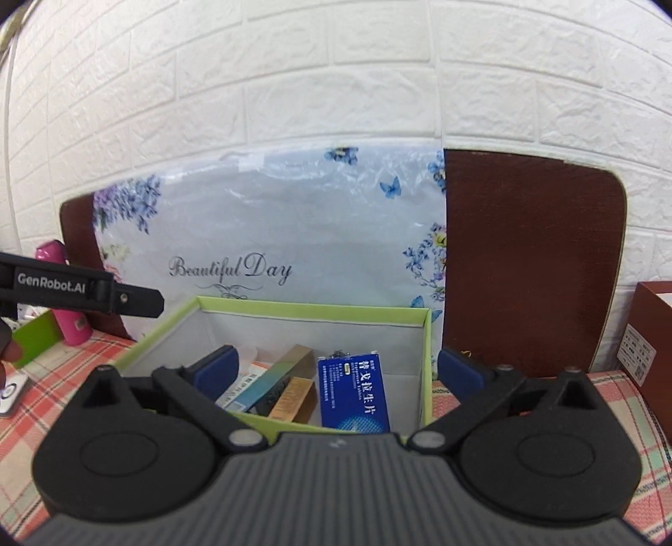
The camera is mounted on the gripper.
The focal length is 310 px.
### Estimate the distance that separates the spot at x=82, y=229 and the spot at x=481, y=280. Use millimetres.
590 millimetres

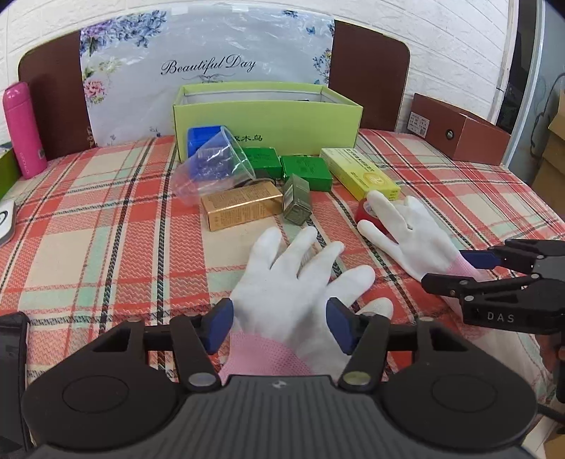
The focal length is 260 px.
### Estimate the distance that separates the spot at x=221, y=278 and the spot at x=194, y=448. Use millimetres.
183 millimetres

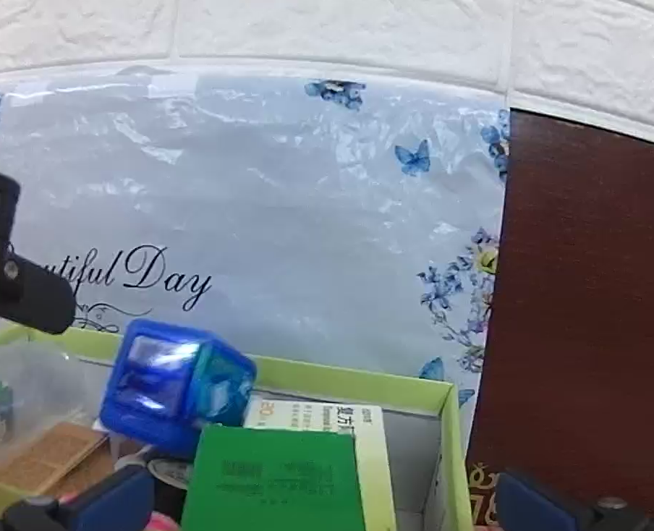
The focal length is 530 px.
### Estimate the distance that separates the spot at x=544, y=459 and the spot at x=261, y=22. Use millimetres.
313 millimetres

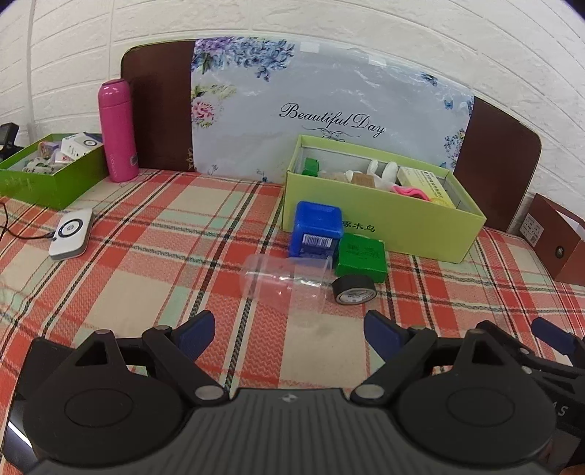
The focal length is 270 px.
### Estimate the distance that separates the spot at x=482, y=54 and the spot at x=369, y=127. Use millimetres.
284 millimetres

